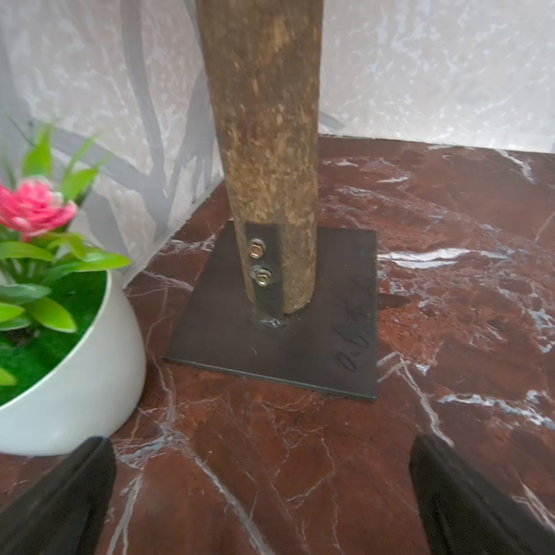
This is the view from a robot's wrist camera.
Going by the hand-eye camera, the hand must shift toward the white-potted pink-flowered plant up.
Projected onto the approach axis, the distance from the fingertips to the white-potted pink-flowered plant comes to 33 mm.
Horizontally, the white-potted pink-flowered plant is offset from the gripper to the left.
